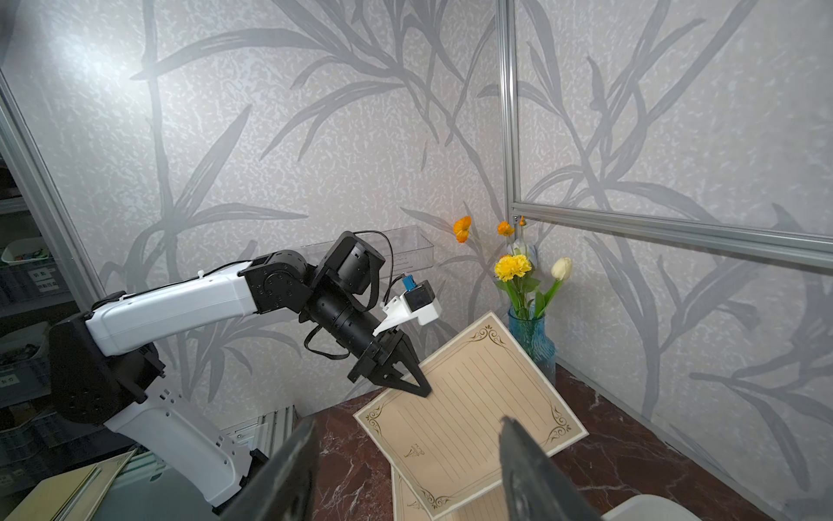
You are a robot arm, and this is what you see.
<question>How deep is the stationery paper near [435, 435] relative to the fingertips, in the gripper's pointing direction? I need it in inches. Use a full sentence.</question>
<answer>To be level with the stationery paper near [435, 435], the gripper must still advance 8.1 inches.</answer>
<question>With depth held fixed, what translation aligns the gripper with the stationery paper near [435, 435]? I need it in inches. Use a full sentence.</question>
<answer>For a straight-on approach to the stationery paper near [435, 435], shift the end effector 1.5 inches right and 11.8 inches down.</answer>
